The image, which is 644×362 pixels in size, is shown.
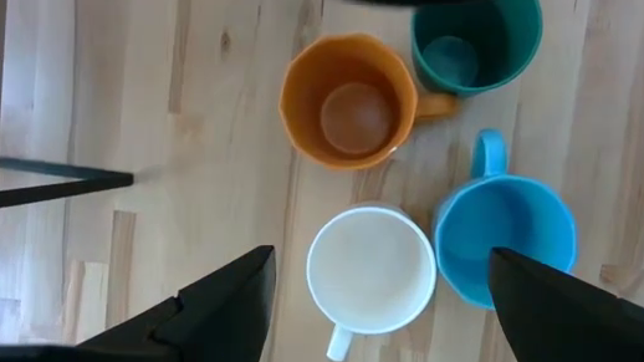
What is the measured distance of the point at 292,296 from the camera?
0.366 meters

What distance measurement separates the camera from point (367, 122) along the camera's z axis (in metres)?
0.345

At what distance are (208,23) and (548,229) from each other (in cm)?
32.6

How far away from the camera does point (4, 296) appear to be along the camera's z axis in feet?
1.336

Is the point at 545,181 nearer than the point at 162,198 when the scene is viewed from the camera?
Yes

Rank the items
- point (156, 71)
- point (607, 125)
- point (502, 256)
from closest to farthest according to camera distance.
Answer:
point (502, 256), point (607, 125), point (156, 71)

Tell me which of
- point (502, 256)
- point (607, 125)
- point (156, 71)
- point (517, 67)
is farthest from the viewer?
point (156, 71)

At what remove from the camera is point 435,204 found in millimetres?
345

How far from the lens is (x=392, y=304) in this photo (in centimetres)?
27.6

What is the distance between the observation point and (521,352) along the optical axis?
0.086 metres

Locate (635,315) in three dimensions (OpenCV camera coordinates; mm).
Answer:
(53, 23, 64)

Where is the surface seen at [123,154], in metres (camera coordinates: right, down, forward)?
(-0.183, -0.024, 0.384)

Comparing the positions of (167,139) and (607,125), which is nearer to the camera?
(607,125)

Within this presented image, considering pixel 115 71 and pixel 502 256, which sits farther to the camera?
pixel 115 71

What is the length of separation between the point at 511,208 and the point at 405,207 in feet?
0.285

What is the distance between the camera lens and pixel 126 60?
0.380 metres

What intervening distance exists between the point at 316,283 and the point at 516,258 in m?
0.193

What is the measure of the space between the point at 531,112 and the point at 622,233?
0.129 meters

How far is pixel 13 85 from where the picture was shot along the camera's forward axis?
39.6 centimetres

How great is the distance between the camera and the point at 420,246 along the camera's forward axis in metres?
0.269

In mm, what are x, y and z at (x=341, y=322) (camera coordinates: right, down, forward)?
(13, 95, 266)

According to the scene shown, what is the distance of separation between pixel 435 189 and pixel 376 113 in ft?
0.273

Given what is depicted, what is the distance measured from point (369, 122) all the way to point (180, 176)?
0.179 metres
